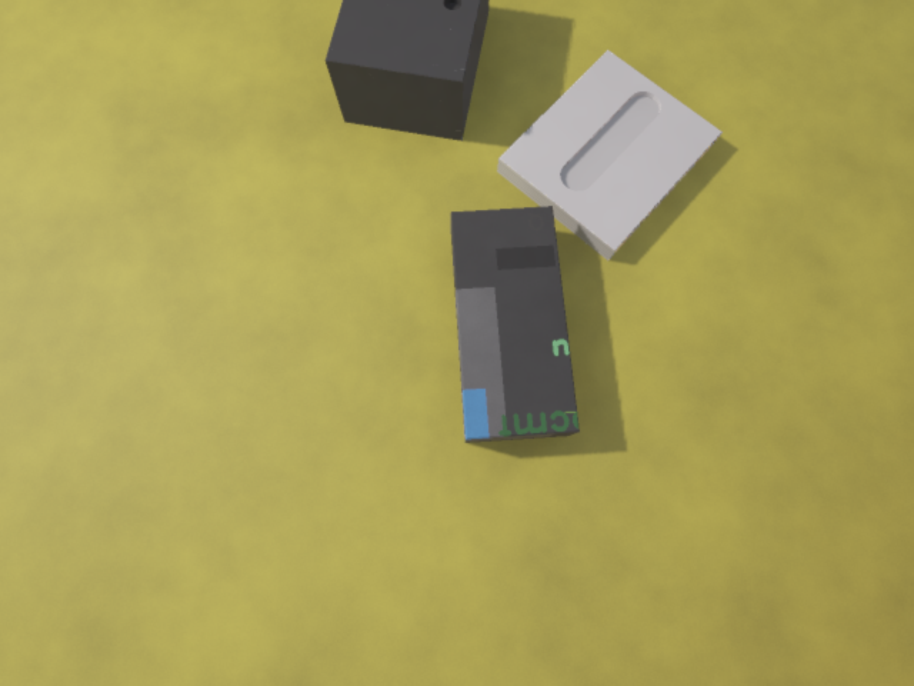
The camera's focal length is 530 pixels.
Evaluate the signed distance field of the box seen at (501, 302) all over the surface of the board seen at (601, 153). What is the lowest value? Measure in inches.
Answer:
approx. 0.4 inches
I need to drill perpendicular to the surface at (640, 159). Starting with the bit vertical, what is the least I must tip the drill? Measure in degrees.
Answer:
approx. 0 deg
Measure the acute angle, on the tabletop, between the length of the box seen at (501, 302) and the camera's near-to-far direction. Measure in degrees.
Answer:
approx. 4 deg
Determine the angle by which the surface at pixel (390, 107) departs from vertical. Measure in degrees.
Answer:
approx. 0 deg
